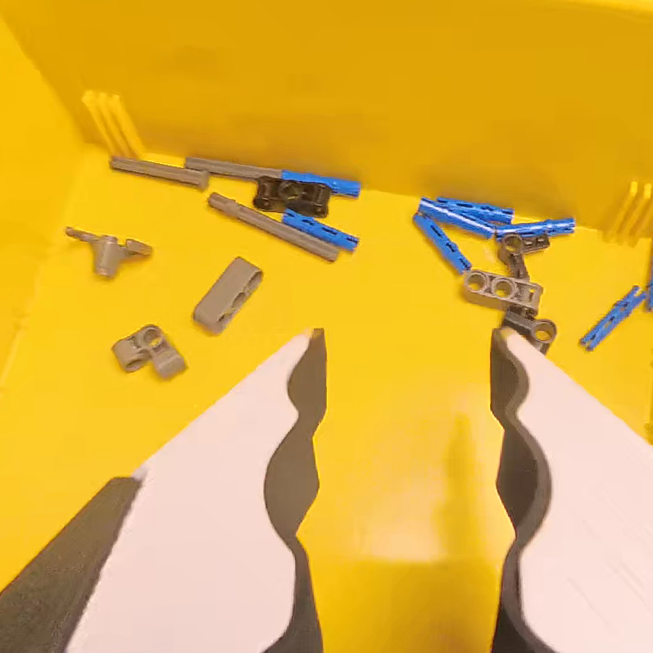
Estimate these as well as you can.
Estimate the distance from the camera to the surface at (501, 419). [cm] Roughly is fine.
12 centimetres
depth from camera for the surface at (560, 215)
[cm] Roughly is fine.
20 centimetres
quick check: the surface at (248, 637) or the surface at (157, 37) closer to cam?
the surface at (248, 637)
Kindly provide the distance between the surface at (337, 92) and the surface at (494, 284). [cm] Roughly is fine.
7 centimetres
Depth to the surface at (337, 92), please. [cm] Roughly is fine.
18 centimetres
Estimate depth: the surface at (494, 284). [cm] Roughly is fine.
19 centimetres
